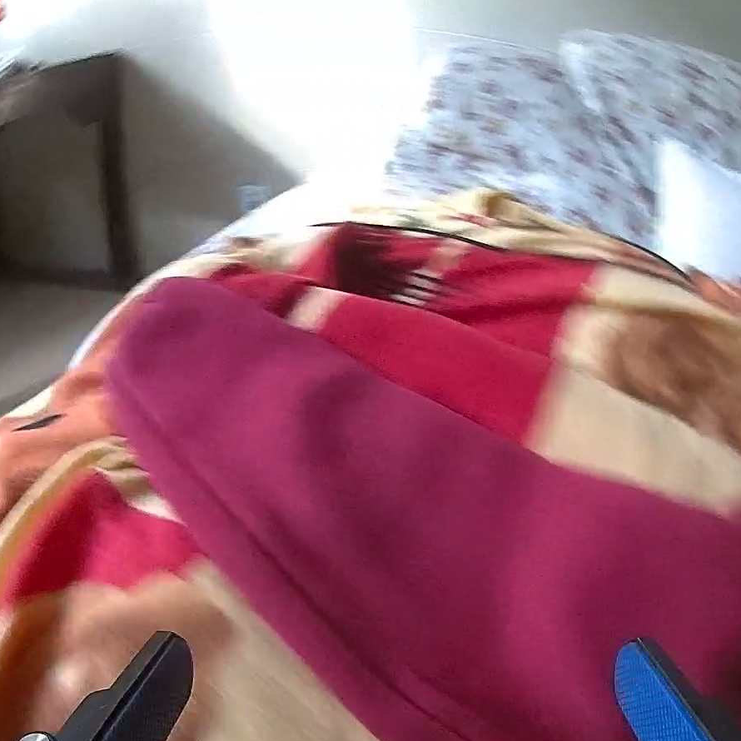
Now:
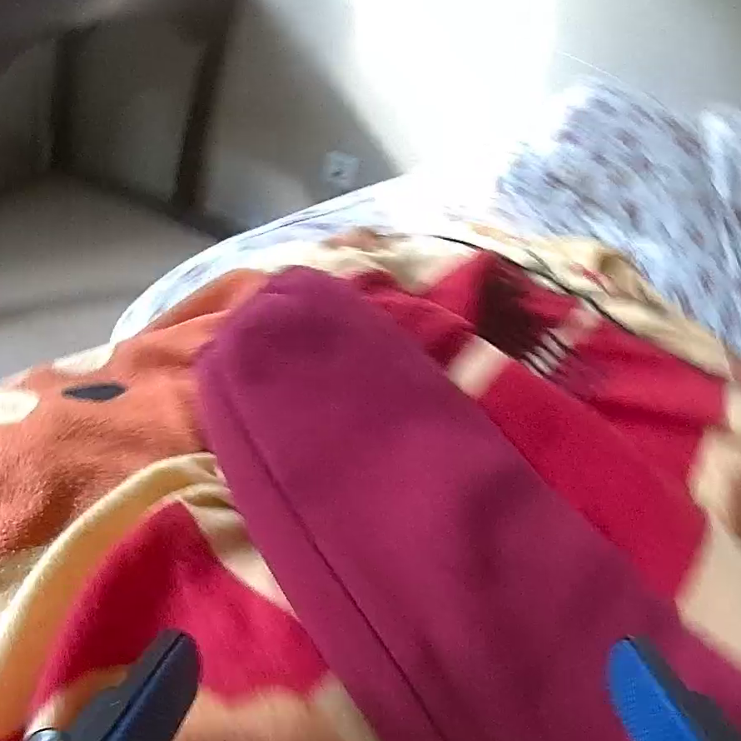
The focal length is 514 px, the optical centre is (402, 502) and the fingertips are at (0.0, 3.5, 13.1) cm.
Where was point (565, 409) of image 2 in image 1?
[403, 318]
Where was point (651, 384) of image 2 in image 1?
[517, 284]
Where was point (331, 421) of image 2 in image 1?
[200, 381]
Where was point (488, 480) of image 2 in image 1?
[323, 386]
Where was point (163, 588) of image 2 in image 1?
[86, 528]
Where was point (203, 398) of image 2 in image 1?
[112, 398]
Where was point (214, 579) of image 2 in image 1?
[124, 515]
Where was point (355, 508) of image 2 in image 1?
[221, 436]
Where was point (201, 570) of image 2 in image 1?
[116, 513]
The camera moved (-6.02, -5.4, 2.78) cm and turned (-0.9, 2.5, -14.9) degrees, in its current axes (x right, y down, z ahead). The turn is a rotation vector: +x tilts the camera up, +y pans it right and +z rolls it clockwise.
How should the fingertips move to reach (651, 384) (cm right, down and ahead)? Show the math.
In image 1: (517, 284)
Lens distortion: too large to triangulate
Estimated depth ≈ 29.2 cm
Right of the camera ≈ 15.8 cm
Down from the camera ≈ -7.5 cm
From the fingertips = (right, down, depth) - fingertips = (15.8, -7.5, 29.2) - (0.0, 3.5, 13.1) = (15.8, -11.0, 16.1) cm
If I closed now, would that point be between the fingertips? no
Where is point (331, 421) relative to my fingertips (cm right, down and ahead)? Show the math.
In image 1: (200, 381)
Lens distortion: too large to triangulate
Estimated depth ≈ 19.2 cm
Right of the camera = (x - centre x) · depth / focal length = (331 - 402) · 19.2 / 514 = -2.7 cm
Down from the camera = (y - centre y) · depth / focal length = (421 - 502) · 19.2 / 514 = -3.0 cm
From the fingertips = (right, down, depth) - fingertips = (-2.7, -3.0, 19.2) - (0.0, 3.5, 13.1) = (-2.7, -6.5, 6.1) cm
If I closed now, would that point be between the fingertips? no
